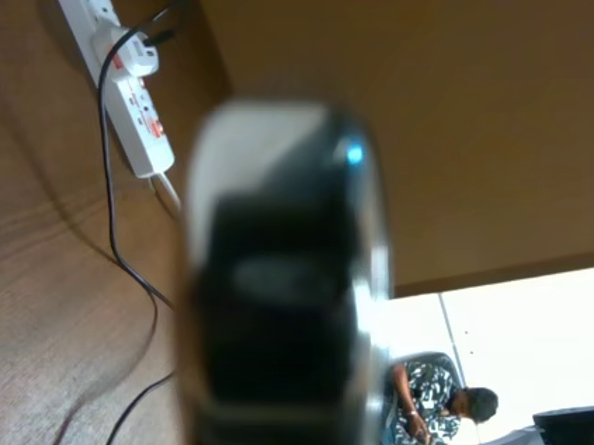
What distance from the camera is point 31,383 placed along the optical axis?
0.33 meters

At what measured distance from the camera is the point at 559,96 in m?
0.75

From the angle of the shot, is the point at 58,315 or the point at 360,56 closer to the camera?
the point at 58,315

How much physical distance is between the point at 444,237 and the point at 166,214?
0.55 metres

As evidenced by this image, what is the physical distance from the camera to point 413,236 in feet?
2.92

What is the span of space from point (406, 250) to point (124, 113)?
1.976 ft

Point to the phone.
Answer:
(278, 285)

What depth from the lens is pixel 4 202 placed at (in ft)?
1.14

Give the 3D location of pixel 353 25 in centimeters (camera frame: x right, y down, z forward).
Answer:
(9.8, -34.1, 79.2)

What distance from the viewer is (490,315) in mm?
2663

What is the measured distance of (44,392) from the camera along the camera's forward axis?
33.6 centimetres

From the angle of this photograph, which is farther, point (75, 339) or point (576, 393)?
point (576, 393)

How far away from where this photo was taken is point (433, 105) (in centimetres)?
80.2

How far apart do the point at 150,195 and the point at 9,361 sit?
0.25m

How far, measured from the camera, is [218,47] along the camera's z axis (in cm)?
86.0

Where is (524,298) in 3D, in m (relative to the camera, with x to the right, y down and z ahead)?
(1.327, 0.443, 2.605)

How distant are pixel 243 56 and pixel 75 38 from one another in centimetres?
41.7

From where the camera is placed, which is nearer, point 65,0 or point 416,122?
point 65,0
